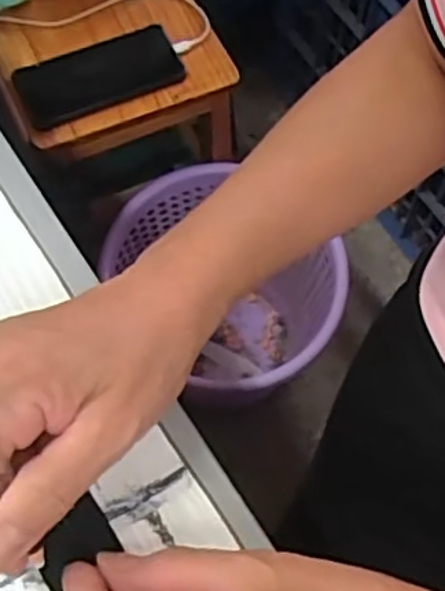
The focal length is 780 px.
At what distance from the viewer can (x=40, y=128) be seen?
77.5 centimetres

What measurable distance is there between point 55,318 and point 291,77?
3.304 ft

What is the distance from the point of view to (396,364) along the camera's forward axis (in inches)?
19.73

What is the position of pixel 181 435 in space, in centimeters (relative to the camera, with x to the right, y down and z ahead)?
(-1.7, 6.0, 34.1)

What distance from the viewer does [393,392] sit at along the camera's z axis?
0.49 m

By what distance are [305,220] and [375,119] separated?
5.9 cm

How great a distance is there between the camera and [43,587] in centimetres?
30.9

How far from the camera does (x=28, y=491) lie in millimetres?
273

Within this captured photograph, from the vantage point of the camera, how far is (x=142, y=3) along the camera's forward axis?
0.85 metres

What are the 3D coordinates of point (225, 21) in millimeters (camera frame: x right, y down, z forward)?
(6, -421, 1179)

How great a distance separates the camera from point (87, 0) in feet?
2.74

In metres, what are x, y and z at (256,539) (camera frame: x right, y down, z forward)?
(0.014, 0.099, 0.324)

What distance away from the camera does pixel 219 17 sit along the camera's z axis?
117.7cm

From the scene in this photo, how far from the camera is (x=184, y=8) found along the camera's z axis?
2.783ft

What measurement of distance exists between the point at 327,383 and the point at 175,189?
1.160 feet
